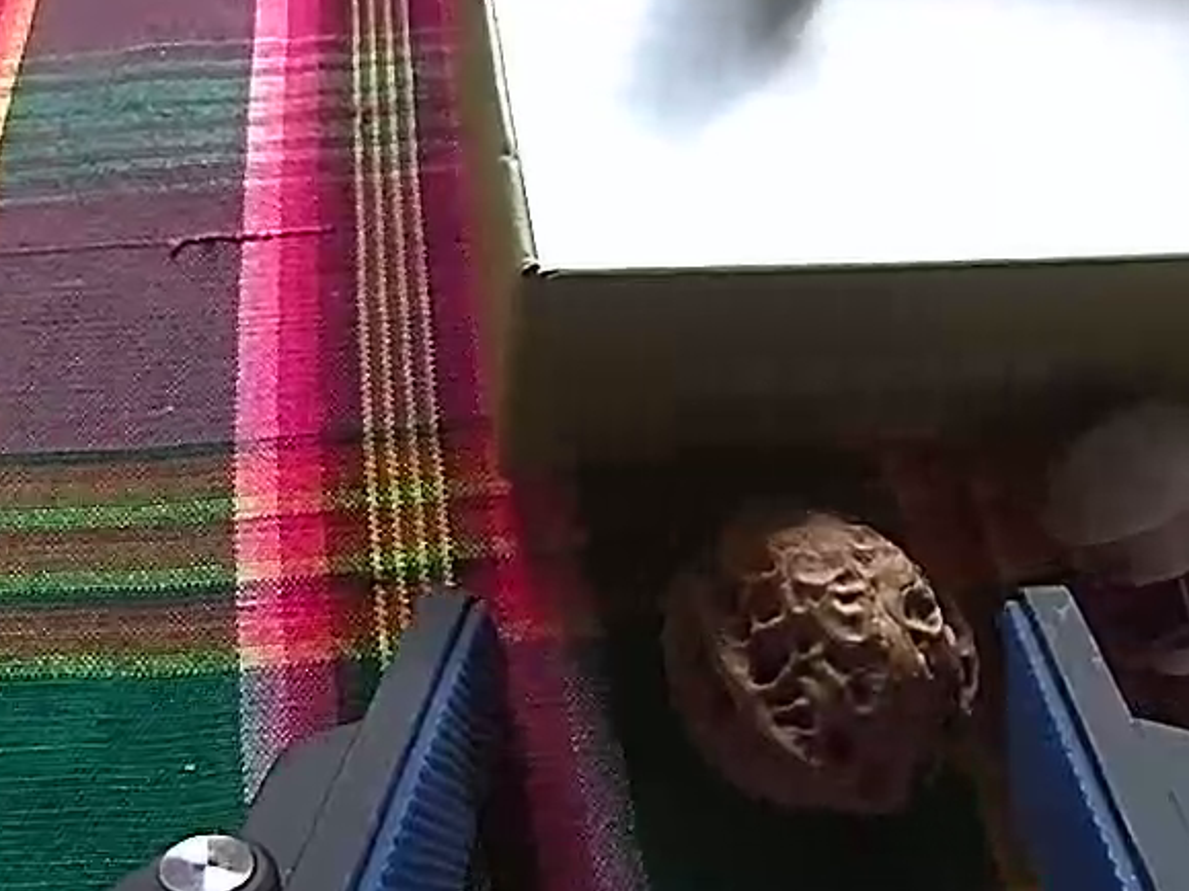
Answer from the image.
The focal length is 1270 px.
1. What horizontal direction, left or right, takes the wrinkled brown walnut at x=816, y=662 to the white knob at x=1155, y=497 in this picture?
right
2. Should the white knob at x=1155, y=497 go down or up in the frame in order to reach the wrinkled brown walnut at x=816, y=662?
down
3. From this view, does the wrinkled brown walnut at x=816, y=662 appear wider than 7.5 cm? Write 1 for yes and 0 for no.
0
